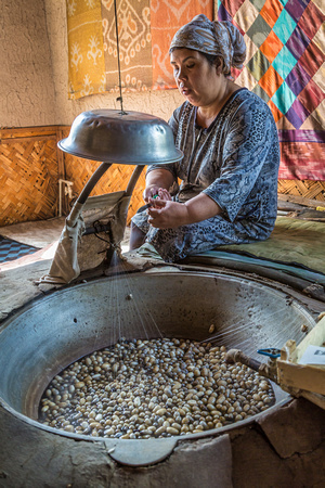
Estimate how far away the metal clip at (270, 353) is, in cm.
126.4
